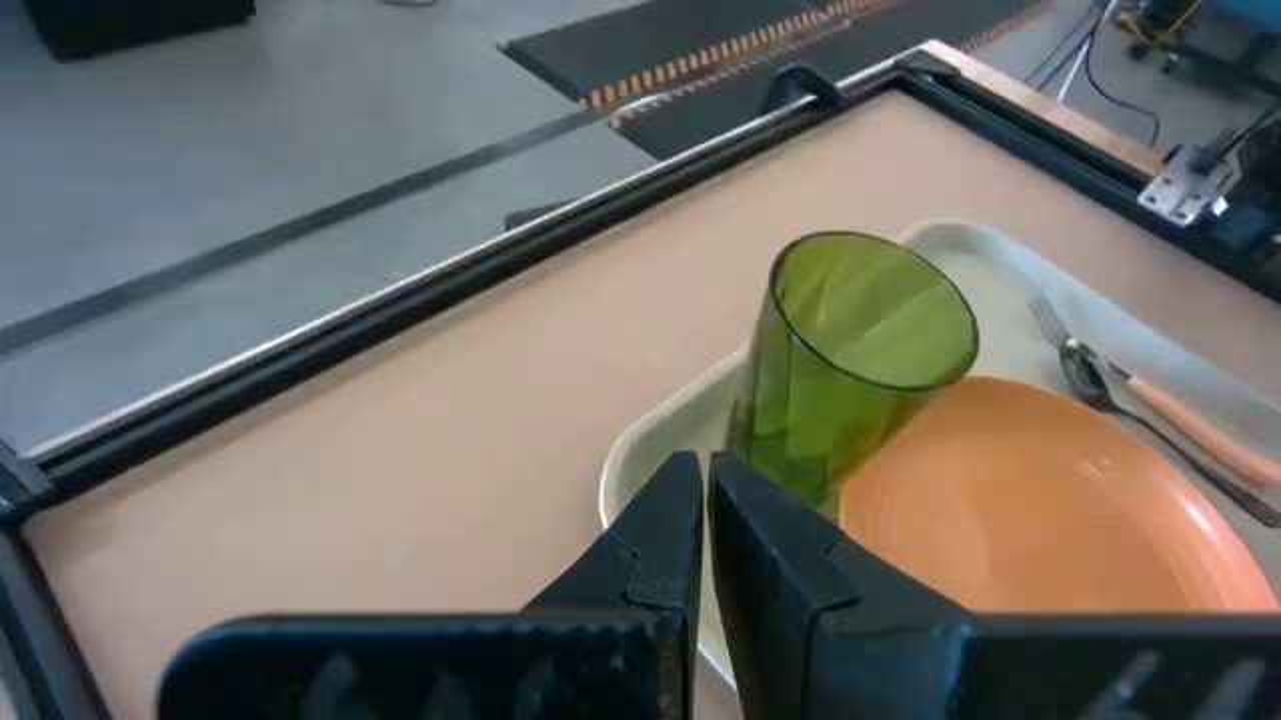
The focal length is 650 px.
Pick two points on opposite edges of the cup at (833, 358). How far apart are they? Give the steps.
Actual size ≈ 7.8 cm
Opposite edges: (762, 309), (911, 413)
Size in the image = √((911 - 762)² + (413 - 309)²) = 182 px
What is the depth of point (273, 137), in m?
2.148
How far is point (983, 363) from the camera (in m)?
0.548
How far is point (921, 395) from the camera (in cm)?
26.6
